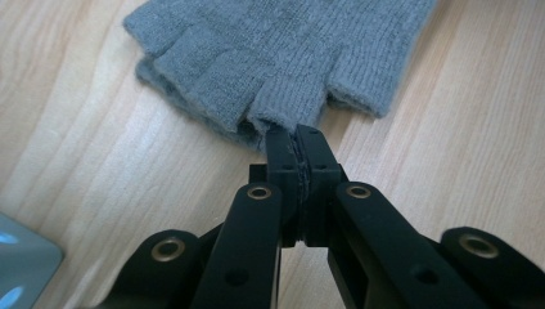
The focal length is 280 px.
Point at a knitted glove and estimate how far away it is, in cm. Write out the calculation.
Position in the image: (247, 62)
Endpoints: (138, 72), (401, 72)
Apparent size = 401 − 138 = 263 px
True size ≈ 12.6 cm
Depth = focal length × true size / apparent size = 280 × 12.6 / 263 = 13.4 cm
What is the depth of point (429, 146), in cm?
14.1
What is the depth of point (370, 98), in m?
0.130
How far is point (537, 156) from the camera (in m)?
0.146
